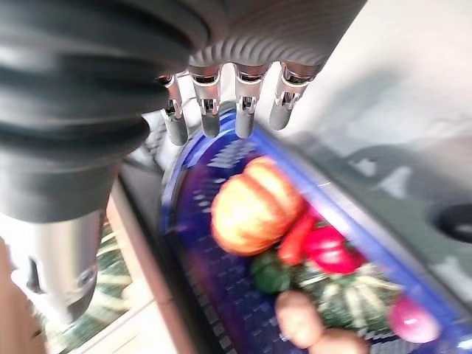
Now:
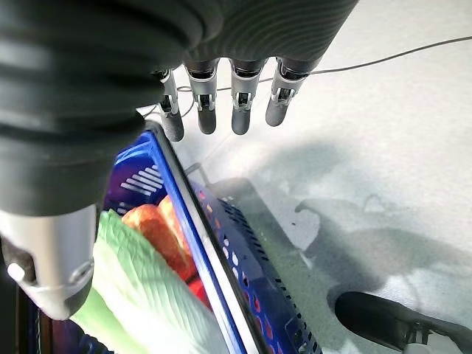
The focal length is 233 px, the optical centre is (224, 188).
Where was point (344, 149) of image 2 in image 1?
[407, 69]
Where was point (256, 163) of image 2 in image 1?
[312, 114]
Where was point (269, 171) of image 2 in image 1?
[329, 117]
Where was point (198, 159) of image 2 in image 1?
hidden
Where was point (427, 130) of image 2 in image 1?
out of view
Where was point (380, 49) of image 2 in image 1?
out of view
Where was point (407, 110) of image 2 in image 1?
out of view
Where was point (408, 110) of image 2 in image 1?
out of view
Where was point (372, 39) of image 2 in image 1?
out of view
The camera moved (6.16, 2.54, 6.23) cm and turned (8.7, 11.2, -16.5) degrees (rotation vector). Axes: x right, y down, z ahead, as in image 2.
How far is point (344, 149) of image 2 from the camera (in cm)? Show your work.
Match in image 1: (407, 69)
Lens distortion: small
Corrected for the turn = (407, 69) rotated by (-8.7, -11.2, 16.5) degrees = (353, 162)
Disparity in y = 162 - 149 = 13 px
Pixels from centre = 162 - 188 = -26 px
Depth = (focal length * move down - pixels from centre * move ahead) / disparity = (233 * 2.54 - (-26) * 6.23) / 13 = (591.82 - (-161.98)) / 13 = 753.8 / 13 = 58.0 cm
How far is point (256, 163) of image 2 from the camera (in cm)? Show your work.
Match in image 1: (312, 114)
Lens distortion: small
Corrected for the turn = (312, 114) rotated by (-8.7, -11.2, 16.5) degrees = (273, 173)
Disparity in x = 273 - 256 = 17 px
Pixels from centre = 273 - 224 = 49 px
Depth = (focal length * move right - pixels from centre * move ahead) / disparity = (233 * 6.16 - 49 * 6.23) / 17 = (1435.28 - 305.27) / 17 = 1130.01 / 17 = 66.5 cm
